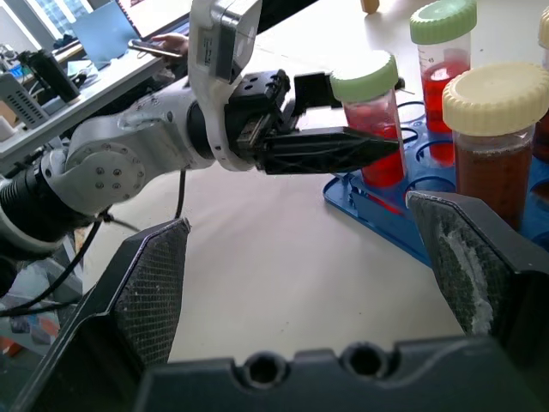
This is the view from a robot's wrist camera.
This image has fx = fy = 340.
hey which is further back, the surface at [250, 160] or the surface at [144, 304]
The surface at [250, 160], by depth.
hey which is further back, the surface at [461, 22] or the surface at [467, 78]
The surface at [461, 22], by depth.
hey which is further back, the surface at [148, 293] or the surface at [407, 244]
The surface at [407, 244], by depth.
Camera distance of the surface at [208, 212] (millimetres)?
About 333 mm.
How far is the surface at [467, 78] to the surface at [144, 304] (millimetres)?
150 mm or so.
